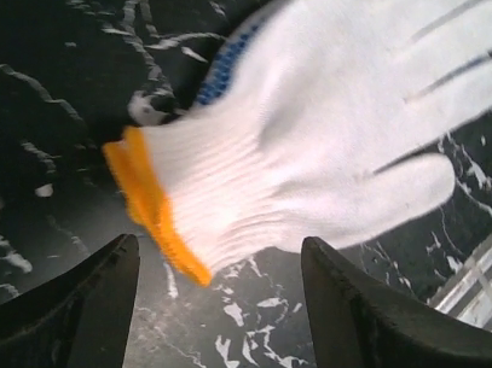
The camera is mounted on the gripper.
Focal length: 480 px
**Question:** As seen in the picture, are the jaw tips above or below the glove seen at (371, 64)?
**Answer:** The jaw tips appear below the glove seen at (371, 64) in the picture.

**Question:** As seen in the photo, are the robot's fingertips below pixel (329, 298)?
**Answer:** No.

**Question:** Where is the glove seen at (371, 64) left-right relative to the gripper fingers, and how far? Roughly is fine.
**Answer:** Roughly 8 centimetres right for the glove seen at (371, 64).

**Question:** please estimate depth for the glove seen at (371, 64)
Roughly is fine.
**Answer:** About 24 centimetres.

